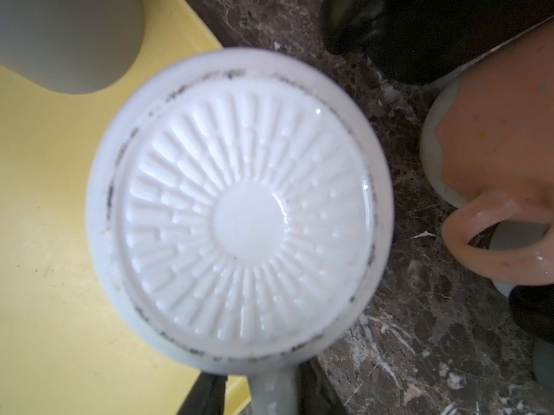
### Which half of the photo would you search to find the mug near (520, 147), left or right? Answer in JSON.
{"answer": "right"}

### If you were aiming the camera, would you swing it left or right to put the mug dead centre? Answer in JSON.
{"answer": "right"}

